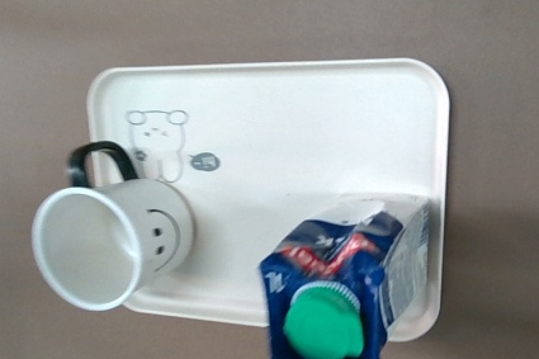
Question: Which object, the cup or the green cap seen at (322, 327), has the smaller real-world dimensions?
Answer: The green cap

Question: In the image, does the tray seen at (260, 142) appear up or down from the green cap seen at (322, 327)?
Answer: Up

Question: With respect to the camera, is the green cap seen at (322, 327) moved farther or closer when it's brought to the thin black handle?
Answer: Farther

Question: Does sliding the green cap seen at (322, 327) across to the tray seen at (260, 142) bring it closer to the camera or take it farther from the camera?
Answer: Farther

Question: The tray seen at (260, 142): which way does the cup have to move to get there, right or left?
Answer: Right

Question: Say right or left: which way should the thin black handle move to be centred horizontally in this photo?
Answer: Right

